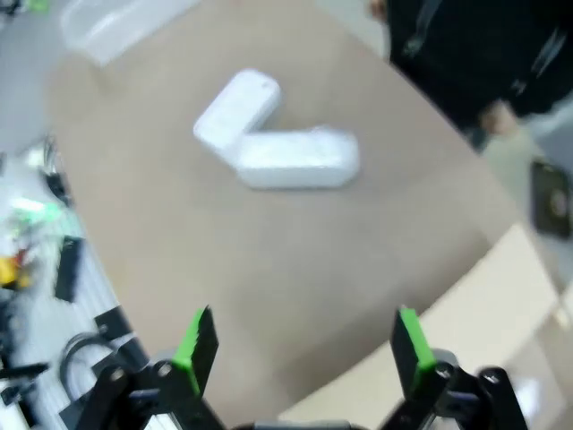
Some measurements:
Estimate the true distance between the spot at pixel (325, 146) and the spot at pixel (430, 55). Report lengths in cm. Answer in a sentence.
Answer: The actual distance between the spot at pixel (325, 146) and the spot at pixel (430, 55) is close to 32.3 centimeters.
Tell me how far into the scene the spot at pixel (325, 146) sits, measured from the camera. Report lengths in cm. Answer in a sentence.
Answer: The range from the camera to the spot at pixel (325, 146) is 38.9 centimeters.
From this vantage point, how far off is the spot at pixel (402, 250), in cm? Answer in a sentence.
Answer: By my estimate, the spot at pixel (402, 250) is 43.2 centimeters from the camera.
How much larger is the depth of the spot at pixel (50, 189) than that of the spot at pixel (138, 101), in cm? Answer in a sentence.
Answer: Depth-wise, the spot at pixel (50, 189) exceeds the spot at pixel (138, 101) by 10.3 centimeters.
